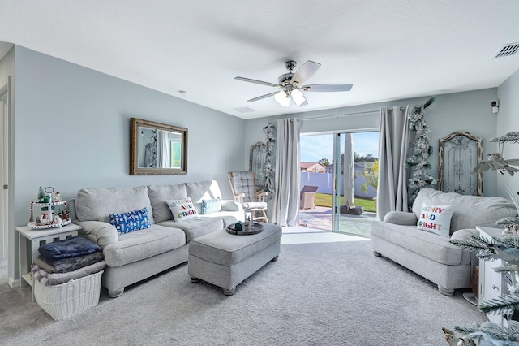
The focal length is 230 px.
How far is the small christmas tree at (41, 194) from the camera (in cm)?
240.0
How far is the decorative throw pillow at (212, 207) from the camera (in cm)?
405.1
